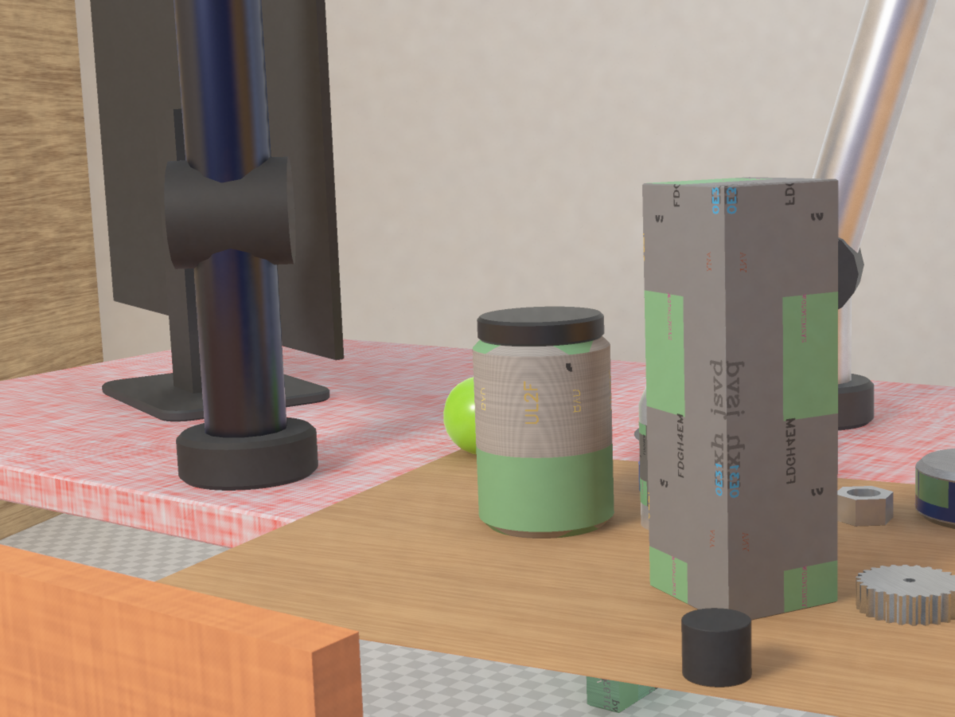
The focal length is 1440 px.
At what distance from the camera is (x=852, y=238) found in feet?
3.767

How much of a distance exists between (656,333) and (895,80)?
1.561 feet

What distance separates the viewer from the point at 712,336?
706mm

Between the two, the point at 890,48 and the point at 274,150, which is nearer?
the point at 890,48

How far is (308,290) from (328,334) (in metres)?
0.048

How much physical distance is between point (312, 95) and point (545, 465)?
1.385 feet

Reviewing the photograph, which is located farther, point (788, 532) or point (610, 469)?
point (610, 469)

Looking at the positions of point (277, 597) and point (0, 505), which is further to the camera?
point (0, 505)

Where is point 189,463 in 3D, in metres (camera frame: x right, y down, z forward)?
(-0.209, 0.076, 1.045)

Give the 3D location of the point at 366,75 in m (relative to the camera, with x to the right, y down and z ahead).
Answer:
(-0.291, -0.743, 3.769)

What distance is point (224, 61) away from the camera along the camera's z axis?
1002 mm

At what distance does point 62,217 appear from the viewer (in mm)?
4002

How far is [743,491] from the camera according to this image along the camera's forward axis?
71.2 centimetres

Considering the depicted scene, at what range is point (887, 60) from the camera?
1.111 metres

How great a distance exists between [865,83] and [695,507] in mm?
518

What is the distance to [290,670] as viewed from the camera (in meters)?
0.413

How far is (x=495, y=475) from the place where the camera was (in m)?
0.886
